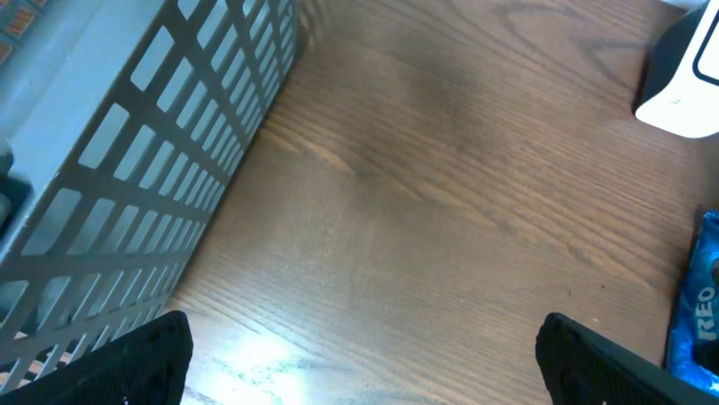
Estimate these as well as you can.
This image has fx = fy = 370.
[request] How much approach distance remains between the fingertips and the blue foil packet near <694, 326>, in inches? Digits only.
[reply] 8.0
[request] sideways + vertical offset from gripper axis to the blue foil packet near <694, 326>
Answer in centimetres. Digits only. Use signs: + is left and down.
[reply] (-33.5, 19.9)
